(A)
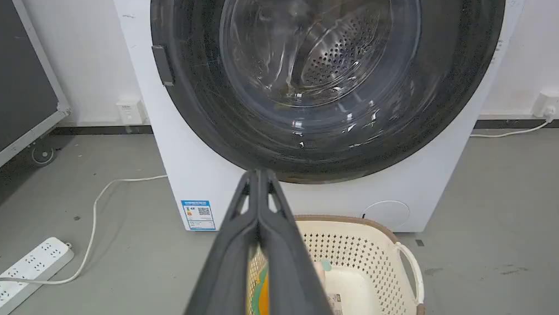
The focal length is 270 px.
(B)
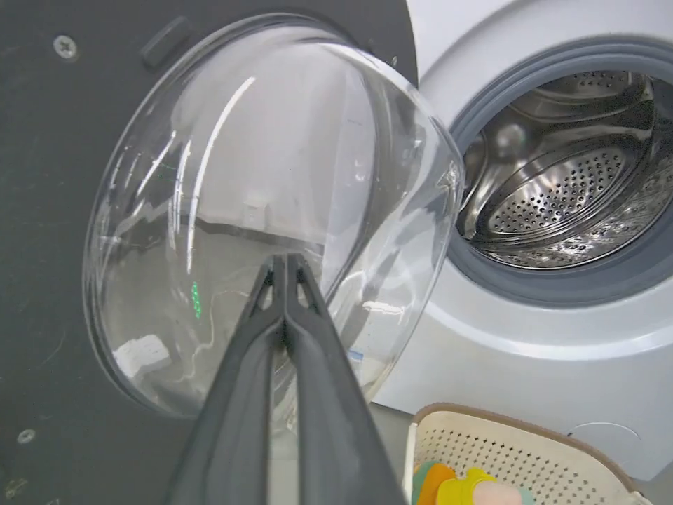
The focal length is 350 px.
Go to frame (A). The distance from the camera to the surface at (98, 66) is 100.3 cm.
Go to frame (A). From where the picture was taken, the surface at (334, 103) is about 51.4 cm away.
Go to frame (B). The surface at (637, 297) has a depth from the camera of 49.3 cm.
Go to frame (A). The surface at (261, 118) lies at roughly 50.5 cm from the camera.
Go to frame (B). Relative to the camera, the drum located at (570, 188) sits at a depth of 77.5 cm.
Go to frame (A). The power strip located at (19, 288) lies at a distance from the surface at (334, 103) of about 82.7 cm.
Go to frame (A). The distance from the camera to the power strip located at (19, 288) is 57.5 cm.
